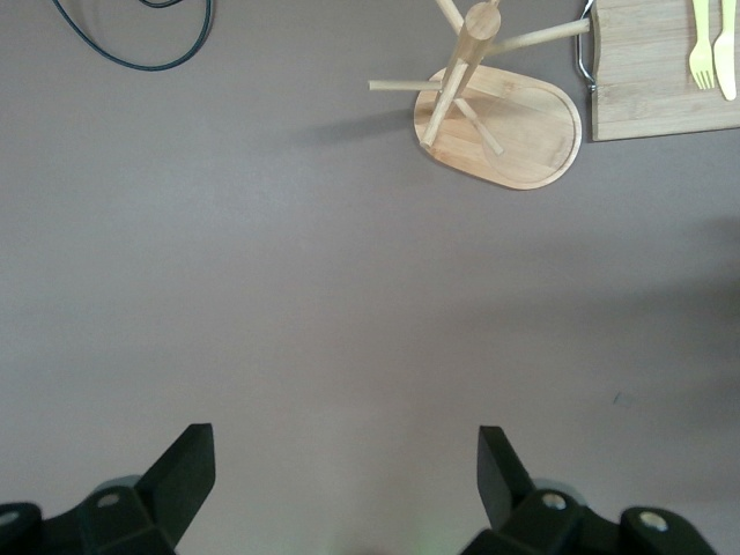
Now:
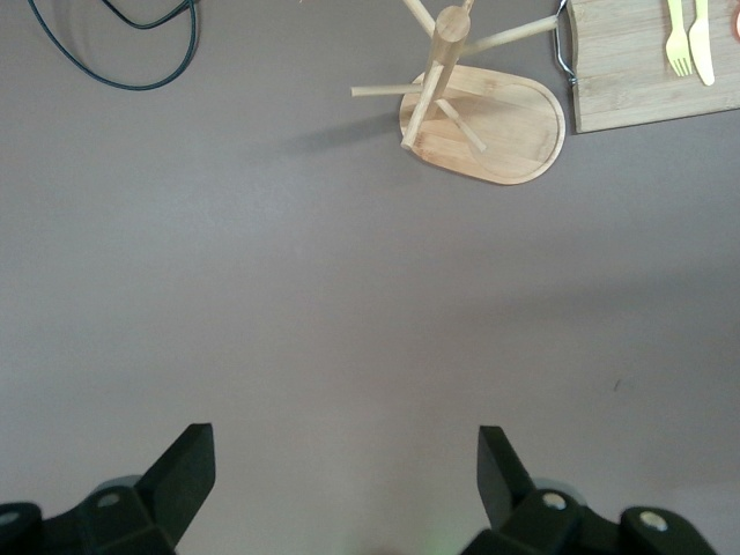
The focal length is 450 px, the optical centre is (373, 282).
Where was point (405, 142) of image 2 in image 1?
[424, 141]
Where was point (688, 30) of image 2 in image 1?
[713, 43]
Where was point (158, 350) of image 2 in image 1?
[155, 338]
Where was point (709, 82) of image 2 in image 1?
[730, 97]
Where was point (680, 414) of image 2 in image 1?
[678, 430]
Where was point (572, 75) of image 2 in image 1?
[592, 82]
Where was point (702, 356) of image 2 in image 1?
[704, 373]
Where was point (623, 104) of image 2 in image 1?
[642, 114]
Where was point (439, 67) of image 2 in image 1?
[464, 65]
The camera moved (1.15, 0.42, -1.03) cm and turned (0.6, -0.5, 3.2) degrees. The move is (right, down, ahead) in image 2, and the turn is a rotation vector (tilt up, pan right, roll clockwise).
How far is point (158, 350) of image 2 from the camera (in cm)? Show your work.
Same point in image 1: (155, 338)
Lens distortion: small
Corrected for the turn = (155, 338) rotated by (-0.6, 0.5, -3.2) degrees = (163, 354)
Shift in x = 163 - 158 = 5 px, too small to triangulate
Estimated depth: about 67.1 cm
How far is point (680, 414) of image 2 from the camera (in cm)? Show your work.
Same point in image 1: (678, 430)
Lens distortion: small
Corrected for the turn = (678, 430) rotated by (-0.6, 0.5, -3.2) degrees = (693, 419)
Shift in x = 693 - 680 = 13 px
Pixels from centre = 693 - 373 = 320 px
Depth = (focal length * move right - pixels from centre * move ahead) / shift = (450 * 1.15 - 320 * (-1.03)) / 13 = (517.5 - (-329.6)) / 13 = 847.1 / 13 = 65.2 cm
